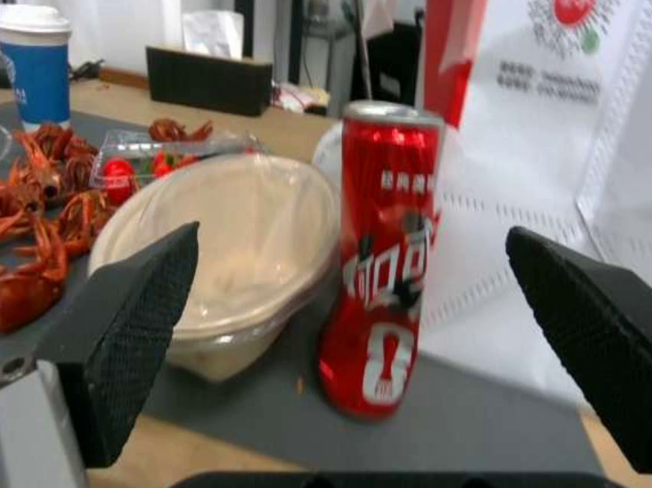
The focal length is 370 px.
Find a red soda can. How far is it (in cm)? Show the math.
Pixel: (382, 259)
Opposite edges: (341, 257), (426, 266)
Span in pixels = sqrt((426 - 341)**2 + (266 - 257)**2) = 85 px
True span ~ 4.7 cm
Depth = focal length * true span / span in pixels = 370 * 4.7 / 85 = 20.5 cm
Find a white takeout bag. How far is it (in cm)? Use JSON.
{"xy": [564, 117], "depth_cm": 21.3}
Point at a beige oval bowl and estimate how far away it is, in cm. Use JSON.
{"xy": [234, 240], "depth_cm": 29.3}
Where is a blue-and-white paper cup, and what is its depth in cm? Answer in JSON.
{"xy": [31, 64], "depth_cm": 47.6}
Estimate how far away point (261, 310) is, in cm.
19.2
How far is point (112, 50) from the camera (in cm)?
80.2
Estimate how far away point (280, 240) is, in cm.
28.9
